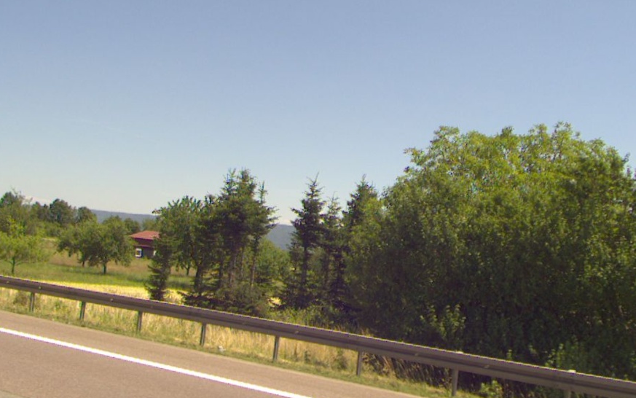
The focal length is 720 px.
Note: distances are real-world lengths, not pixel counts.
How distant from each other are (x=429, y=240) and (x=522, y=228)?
2093mm

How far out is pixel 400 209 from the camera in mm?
17730

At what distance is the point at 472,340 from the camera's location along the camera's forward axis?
15569 mm

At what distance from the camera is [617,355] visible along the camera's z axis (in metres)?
14.1

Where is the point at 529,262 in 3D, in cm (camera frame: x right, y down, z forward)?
(465, 136, 1576)

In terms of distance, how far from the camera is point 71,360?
11.0 meters

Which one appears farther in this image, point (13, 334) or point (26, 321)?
point (26, 321)

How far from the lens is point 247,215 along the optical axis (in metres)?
32.3

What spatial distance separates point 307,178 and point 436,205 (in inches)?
928

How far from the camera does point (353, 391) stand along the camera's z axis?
11.6 metres

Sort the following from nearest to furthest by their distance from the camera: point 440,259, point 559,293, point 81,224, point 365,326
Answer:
point 559,293 < point 440,259 < point 365,326 < point 81,224

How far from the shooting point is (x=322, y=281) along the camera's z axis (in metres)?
39.5

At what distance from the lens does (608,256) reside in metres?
14.9

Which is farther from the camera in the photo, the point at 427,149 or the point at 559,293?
the point at 427,149

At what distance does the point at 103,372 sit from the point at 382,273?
8.49 meters

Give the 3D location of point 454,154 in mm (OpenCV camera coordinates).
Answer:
(7251, -2188, 38452)

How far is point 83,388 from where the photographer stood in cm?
861

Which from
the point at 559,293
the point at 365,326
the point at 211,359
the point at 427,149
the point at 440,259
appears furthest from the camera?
the point at 427,149

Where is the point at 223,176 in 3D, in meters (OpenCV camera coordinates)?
(-4.67, -1.02, 35.92)

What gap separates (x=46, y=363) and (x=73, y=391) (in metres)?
2.39

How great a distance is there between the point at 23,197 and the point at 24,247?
68.4ft

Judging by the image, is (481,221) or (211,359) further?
(481,221)

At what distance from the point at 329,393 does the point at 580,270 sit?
7.00 metres
